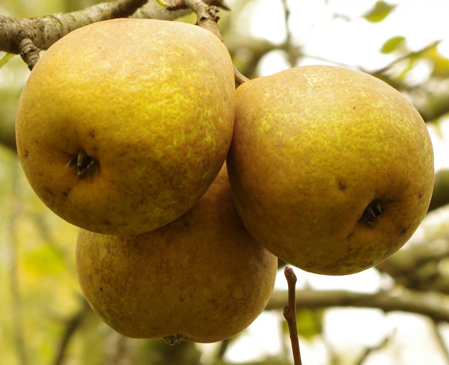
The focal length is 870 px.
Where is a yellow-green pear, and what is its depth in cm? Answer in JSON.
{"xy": [127, 123], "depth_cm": 26.4}
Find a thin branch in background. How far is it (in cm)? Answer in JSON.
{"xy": [405, 57], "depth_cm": 50.0}
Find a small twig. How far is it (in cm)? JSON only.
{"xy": [29, 52], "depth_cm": 31.8}
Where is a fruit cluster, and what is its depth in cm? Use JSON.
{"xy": [179, 191], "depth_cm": 27.6}
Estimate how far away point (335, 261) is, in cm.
29.3
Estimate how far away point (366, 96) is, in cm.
28.9
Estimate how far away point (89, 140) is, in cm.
26.6
